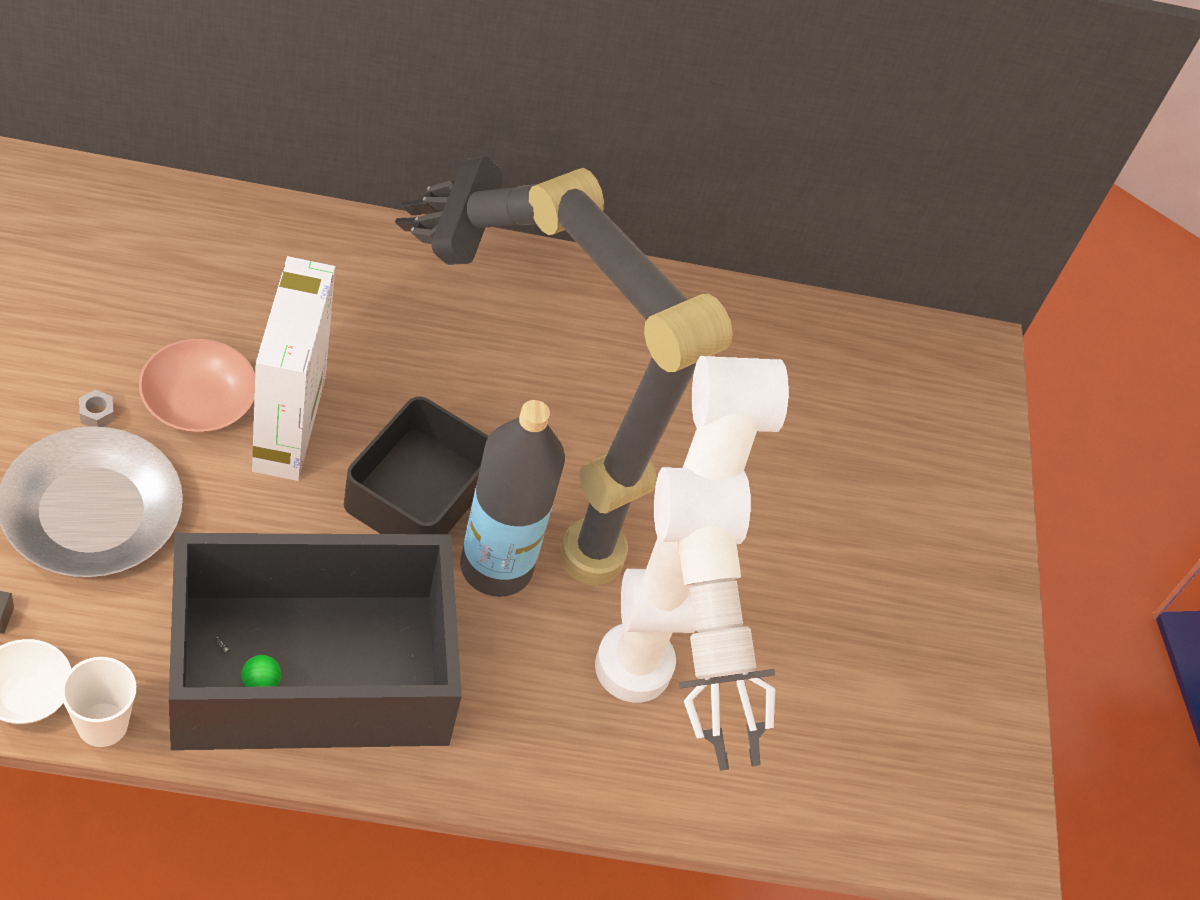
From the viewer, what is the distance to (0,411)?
2133 millimetres

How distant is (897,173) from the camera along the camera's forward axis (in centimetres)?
229.2

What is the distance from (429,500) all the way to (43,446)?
0.452m

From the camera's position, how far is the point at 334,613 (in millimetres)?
2055

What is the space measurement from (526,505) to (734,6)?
2.099ft

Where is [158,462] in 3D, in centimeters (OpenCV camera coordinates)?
(-51.7, 1.5, 210.8)

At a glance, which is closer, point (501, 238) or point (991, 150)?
point (991, 150)

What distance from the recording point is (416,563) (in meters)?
2.022

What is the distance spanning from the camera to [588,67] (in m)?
2.191

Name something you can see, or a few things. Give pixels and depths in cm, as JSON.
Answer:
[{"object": "bowl", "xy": [30, 680], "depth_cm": 194.3}, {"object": "box", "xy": [292, 368], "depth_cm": 197.7}]

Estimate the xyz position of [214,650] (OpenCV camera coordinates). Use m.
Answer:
(-0.429, 0.223, 2.002)

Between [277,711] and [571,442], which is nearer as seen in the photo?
[277,711]

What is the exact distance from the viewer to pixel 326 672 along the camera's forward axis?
2011 millimetres

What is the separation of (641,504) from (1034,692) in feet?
1.722

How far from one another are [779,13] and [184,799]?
57.28 inches

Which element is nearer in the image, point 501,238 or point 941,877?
point 941,877

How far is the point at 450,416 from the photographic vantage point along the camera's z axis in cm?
216.2

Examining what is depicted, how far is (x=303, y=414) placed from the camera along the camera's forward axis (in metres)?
2.043
